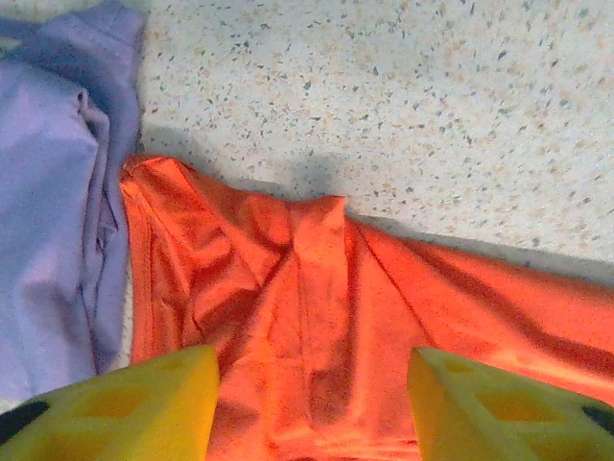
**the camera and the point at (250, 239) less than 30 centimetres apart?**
yes

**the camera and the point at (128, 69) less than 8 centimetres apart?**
no

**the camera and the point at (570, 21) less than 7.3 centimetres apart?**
no

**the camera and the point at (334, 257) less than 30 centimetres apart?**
yes

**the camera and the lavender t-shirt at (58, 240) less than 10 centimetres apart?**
no

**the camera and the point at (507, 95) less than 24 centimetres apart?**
yes

